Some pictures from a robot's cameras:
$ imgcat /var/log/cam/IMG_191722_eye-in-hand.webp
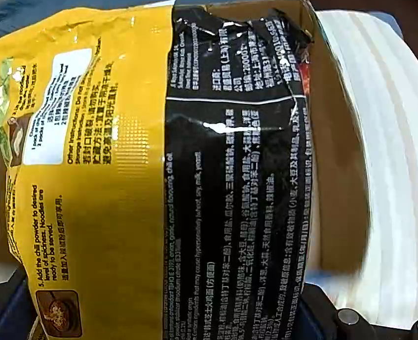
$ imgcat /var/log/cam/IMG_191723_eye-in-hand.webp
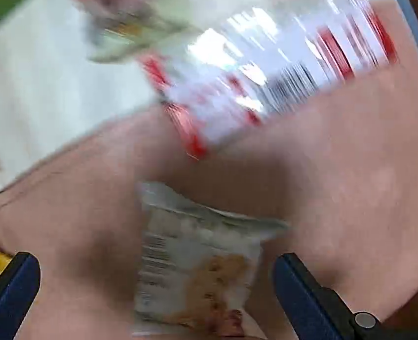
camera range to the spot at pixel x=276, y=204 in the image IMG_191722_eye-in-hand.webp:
0.078 m
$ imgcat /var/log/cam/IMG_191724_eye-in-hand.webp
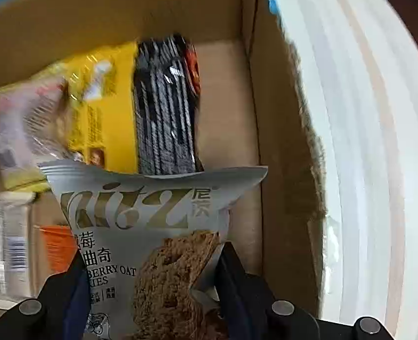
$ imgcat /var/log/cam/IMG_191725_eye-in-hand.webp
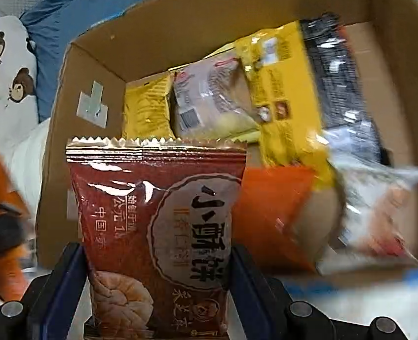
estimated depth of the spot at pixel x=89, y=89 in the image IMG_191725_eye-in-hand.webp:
0.366 m
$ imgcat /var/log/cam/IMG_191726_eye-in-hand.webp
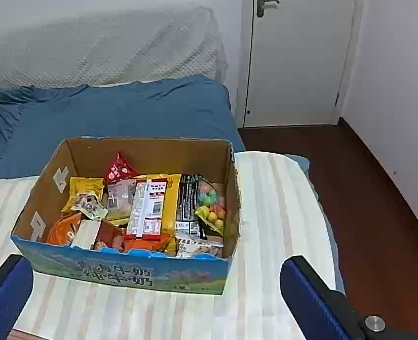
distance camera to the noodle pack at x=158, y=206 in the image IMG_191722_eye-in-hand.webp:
0.075 m
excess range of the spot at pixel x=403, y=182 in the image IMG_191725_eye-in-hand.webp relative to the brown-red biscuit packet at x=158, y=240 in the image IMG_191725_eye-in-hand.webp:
0.107 m
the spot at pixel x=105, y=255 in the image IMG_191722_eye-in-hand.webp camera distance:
0.076 m
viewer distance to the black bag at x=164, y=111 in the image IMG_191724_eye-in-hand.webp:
0.231 m
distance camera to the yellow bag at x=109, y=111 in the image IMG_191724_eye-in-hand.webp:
0.237 m
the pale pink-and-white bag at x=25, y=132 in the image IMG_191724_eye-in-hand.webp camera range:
0.241 m
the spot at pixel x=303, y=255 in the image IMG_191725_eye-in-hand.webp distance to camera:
0.257 m
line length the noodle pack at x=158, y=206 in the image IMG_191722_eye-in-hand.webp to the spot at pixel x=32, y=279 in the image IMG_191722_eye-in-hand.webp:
0.045 m
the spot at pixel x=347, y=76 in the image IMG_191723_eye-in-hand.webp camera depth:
0.175 m
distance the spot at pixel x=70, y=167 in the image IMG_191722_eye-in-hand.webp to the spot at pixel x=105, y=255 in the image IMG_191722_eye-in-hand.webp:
0.025 m
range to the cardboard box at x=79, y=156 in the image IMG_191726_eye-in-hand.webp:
0.666 m
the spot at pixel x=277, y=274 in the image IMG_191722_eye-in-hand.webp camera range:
0.080 m
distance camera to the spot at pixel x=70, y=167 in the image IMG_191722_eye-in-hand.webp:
0.072 m
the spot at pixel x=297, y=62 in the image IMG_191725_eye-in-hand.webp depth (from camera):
0.277 m
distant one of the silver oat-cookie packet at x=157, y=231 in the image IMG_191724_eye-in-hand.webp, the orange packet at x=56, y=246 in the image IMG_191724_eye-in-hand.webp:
The orange packet
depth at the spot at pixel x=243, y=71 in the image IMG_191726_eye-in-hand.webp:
2.122 m
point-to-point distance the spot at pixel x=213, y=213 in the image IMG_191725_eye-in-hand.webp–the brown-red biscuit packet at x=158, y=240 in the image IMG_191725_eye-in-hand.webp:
0.022 m
